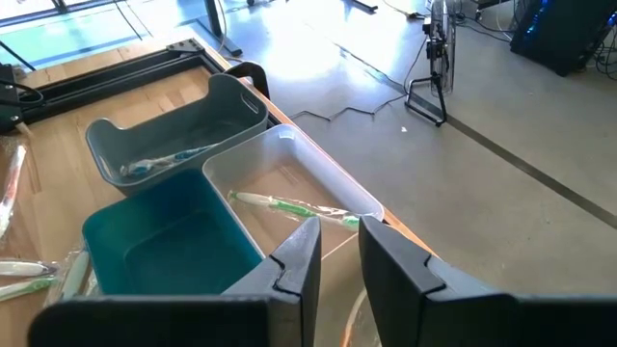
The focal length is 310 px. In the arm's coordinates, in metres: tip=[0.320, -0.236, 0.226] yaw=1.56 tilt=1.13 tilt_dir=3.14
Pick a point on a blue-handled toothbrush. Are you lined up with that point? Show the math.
Blue-handled toothbrush: pixel (158, 161)
Going straight down, the gripper lands: below the image
Gap right in the image ≈ -0.236 m
Gap up in the image ≈ 0.253 m
Image right, in the arm's axes = (cos(yaw), sin(yaw)) = (cos(1.56), sin(1.56)) = (0.011, 1.000)
Image up, in the arm's axes = (-sin(yaw), cos(yaw)) = (-1.000, 0.011)
Move = gap right × image right + gap up × image up = -0.236 × (0.011, 1.000) + 0.253 × (-1.000, 0.011) = (-0.256, -0.233) m
New position = tip + move = (0.320, -0.236) + (-0.256, -0.233) = (0.064, -0.469) m
Distance to move = √((-0.256)² + (-0.233)²) = 0.346 m
Lined up (within 0.02 m)? 0.346 ≥ 0.02, so no
